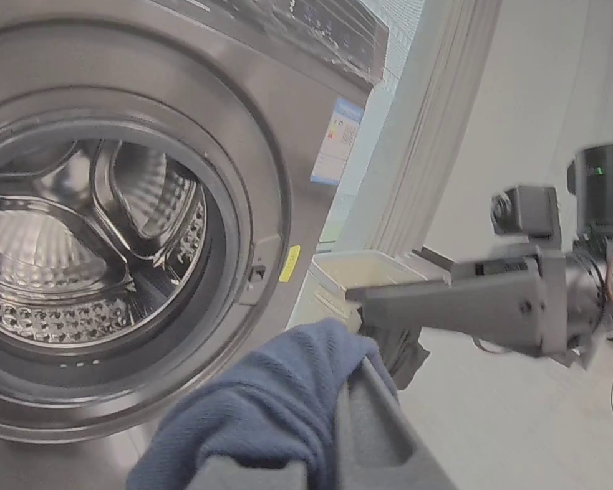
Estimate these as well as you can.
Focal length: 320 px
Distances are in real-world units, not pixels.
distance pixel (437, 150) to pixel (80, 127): 81 inches
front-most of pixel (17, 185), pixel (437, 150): pixel (17, 185)
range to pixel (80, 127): 8 inches
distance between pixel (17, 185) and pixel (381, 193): 59 inches
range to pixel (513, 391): 45 inches
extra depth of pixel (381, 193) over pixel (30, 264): 47 inches
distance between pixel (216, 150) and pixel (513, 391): 56 inches
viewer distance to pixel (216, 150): 12 inches
